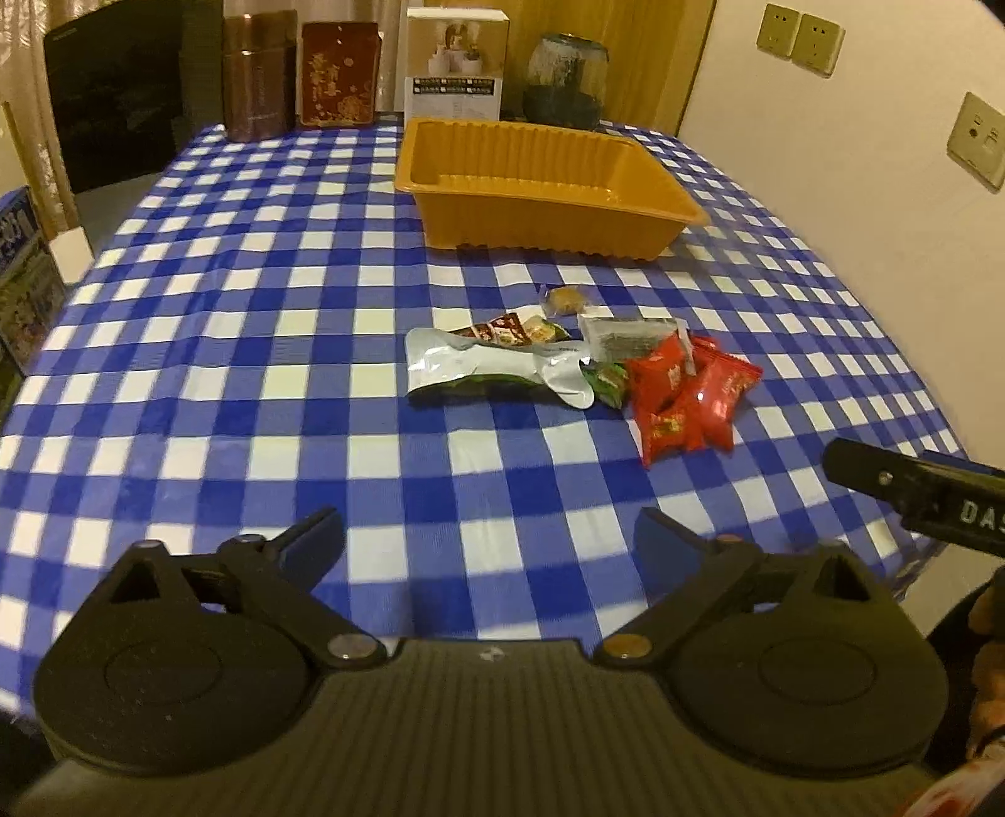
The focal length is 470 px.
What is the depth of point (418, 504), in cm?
23.1
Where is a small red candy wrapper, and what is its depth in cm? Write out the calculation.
Location: (654, 376)
Edges: (646, 356), (670, 403)
Size in the image = √((670 − 646)² + (403 − 356)²) = 53 px
Physical size ≈ 3.2 cm
Depth = focal length × physical size / size in the image = 470 × 3.2 / 53 = 28.4 cm
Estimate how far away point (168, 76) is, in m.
0.528
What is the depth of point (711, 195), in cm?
58.6
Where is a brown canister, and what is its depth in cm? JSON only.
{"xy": [259, 43], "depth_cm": 43.4}
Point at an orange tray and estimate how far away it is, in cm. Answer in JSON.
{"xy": [553, 200], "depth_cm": 34.2}
